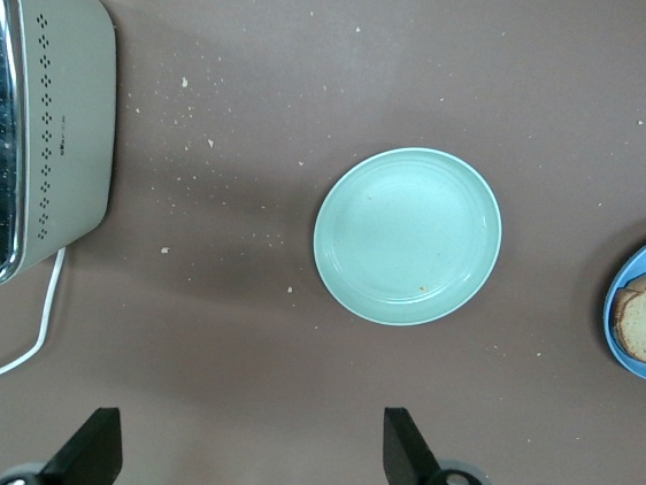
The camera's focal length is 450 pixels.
Quick one, camera's view: which side of the toaster is closer to the gripper, right or left? Return JSON.
Answer:
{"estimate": "right"}
On which side of the toaster, left or right as the camera sees it, should a brace go so it doesn't tip when the gripper pulls it sideways? Return JSON.
Answer:
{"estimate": "right"}
